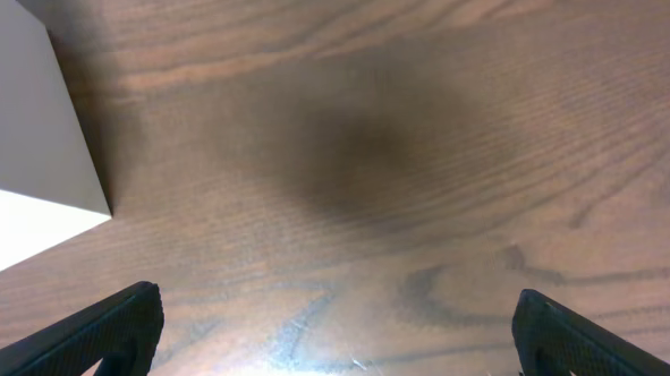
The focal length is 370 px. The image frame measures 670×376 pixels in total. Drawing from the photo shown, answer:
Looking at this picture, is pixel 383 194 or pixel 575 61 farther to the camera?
pixel 575 61

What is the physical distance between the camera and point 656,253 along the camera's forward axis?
0.259 meters

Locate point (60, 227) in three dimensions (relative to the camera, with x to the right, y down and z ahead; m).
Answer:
(-0.184, 0.026, 0.244)

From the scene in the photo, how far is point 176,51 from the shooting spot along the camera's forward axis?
11.82 inches

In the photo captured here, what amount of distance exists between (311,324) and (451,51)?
9.33 inches

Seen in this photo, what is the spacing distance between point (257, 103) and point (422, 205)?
14.9cm

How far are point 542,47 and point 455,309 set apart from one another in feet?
0.725

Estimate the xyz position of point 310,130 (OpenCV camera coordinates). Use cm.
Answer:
(-1.9, -4.4, 28.4)

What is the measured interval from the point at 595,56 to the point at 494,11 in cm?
8.8

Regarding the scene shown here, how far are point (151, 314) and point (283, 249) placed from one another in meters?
0.171

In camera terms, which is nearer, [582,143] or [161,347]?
[161,347]

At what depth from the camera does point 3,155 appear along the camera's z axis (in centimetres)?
18.9

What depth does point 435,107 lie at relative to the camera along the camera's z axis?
287mm

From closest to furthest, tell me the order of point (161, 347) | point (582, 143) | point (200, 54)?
point (161, 347) < point (582, 143) < point (200, 54)

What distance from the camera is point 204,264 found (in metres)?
0.263

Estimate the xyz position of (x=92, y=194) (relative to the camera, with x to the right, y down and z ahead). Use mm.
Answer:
(-173, 4, 258)

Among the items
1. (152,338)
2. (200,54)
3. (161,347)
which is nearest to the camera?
(152,338)

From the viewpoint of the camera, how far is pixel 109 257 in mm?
264

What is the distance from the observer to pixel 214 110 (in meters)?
0.288

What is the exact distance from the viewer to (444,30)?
0.301m

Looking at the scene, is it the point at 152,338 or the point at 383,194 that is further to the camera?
the point at 383,194

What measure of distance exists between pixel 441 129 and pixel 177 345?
24.6 cm

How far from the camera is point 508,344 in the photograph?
9.77 inches
